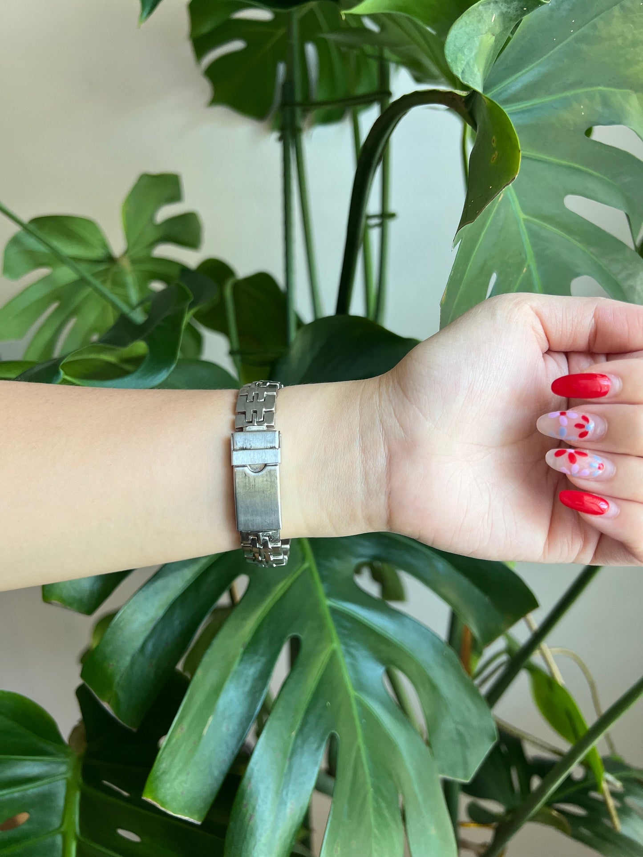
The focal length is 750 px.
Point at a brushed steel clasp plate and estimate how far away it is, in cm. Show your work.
Position in the image: (256, 480)
Opposite edges: (255, 431), (258, 531)
Apparent size = sqrt((258 - 255)^2 + (531 - 431)^2) = 100 px
Actual size: about 3.3 cm
Depth = focal length * actual size / apparent size = 750 * 3.3 / 100 = 24.8 cm
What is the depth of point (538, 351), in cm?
24.2
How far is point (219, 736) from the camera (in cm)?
26.0
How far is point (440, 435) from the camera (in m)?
0.248
